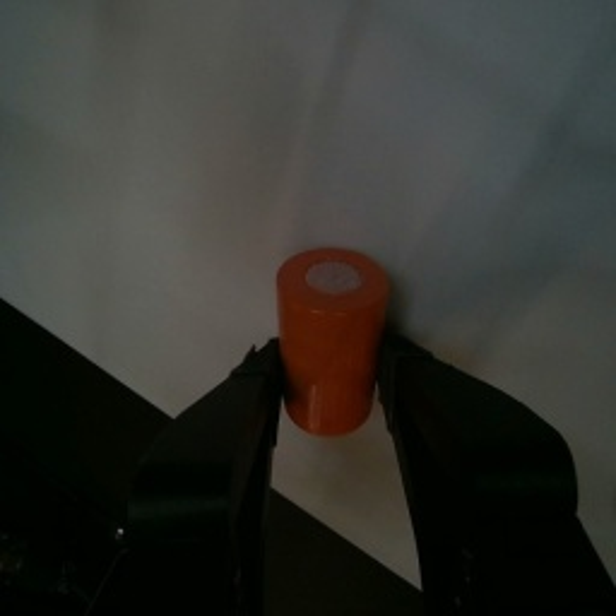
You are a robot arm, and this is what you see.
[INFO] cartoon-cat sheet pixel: Not in this picture
[INFO] white sheet position in the image: (x=458, y=145)
[INFO] the point at (x=203, y=494) depth: 3 inches
